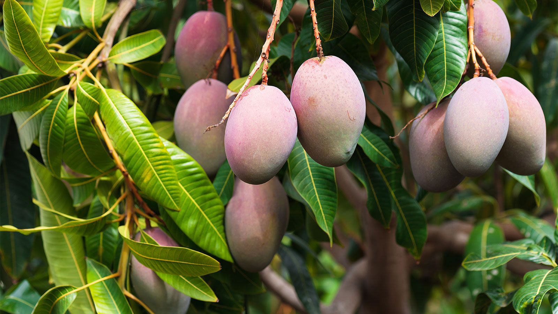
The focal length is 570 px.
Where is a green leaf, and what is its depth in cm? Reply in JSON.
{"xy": [198, 205], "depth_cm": 65.1}
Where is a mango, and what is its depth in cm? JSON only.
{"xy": [329, 109], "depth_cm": 50.8}
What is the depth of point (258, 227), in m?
0.669
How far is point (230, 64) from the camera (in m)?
0.760
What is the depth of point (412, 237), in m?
0.736
